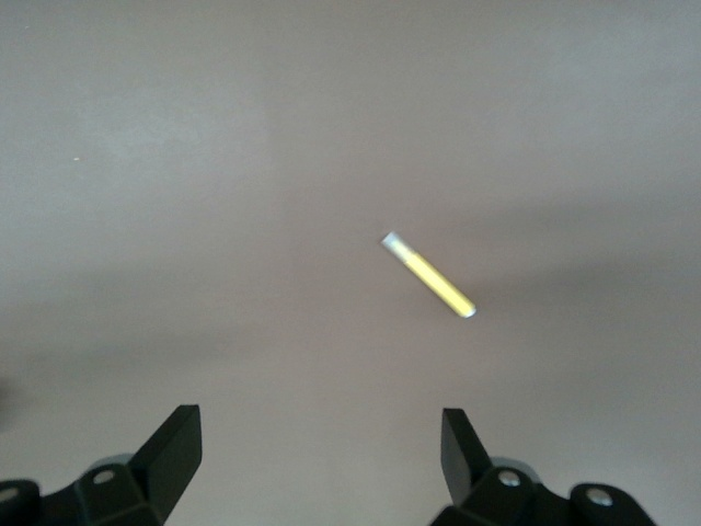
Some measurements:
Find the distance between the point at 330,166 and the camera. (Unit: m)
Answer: ~0.455 metres.
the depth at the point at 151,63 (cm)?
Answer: ~43.2 centimetres.
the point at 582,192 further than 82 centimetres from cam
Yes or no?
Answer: No.
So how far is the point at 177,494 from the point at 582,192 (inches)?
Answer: ~18.4 inches.
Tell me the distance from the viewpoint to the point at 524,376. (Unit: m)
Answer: ~0.510 metres.
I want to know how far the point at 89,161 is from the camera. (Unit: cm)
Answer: ~45.9 centimetres.
